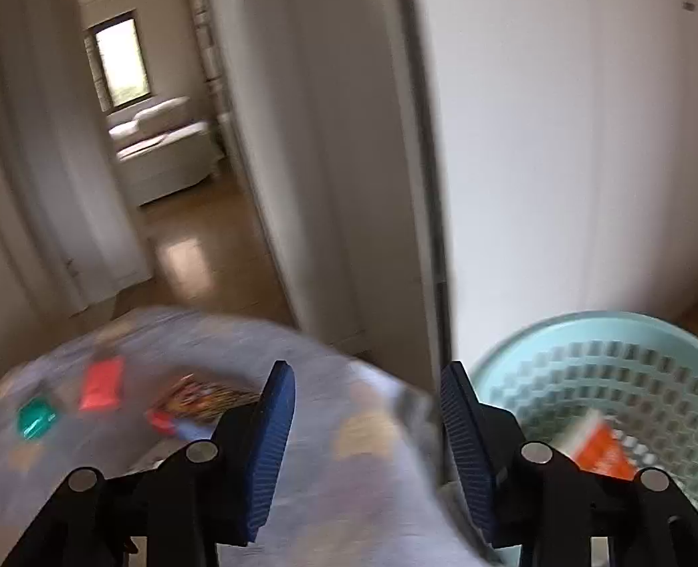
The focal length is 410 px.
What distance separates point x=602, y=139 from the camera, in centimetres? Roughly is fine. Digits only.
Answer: 60
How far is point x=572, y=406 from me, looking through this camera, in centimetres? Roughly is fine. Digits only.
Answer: 38
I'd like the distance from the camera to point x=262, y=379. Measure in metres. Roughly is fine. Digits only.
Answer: 0.34
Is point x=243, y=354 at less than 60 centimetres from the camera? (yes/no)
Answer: yes
